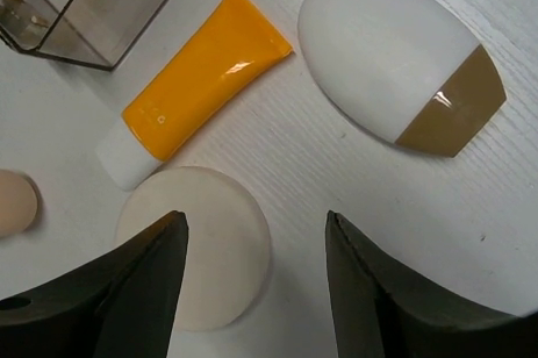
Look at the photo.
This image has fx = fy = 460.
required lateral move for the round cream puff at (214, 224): Left.
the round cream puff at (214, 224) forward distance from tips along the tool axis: 5 centimetres.
